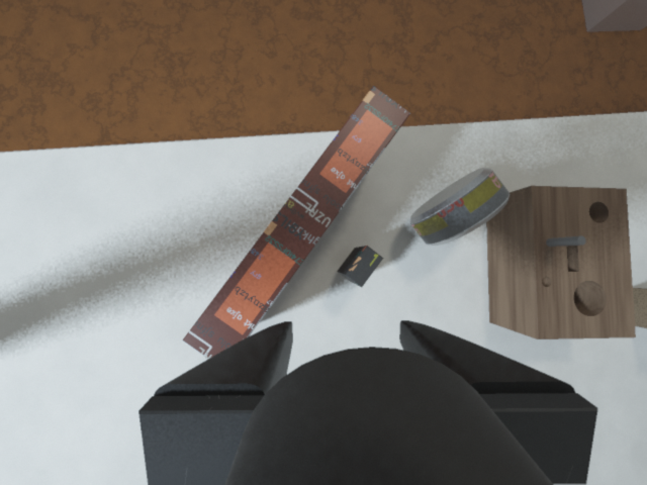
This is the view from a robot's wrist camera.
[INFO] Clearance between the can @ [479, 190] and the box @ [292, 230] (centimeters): 6.3
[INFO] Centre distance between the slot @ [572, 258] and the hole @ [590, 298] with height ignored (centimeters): 4.0
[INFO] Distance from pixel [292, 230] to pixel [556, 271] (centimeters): 24.9
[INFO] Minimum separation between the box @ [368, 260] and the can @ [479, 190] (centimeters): 4.9
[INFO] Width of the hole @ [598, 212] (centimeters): 2.1
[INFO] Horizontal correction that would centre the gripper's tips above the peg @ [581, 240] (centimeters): 21.4
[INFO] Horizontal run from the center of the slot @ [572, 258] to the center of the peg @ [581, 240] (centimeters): 2.7
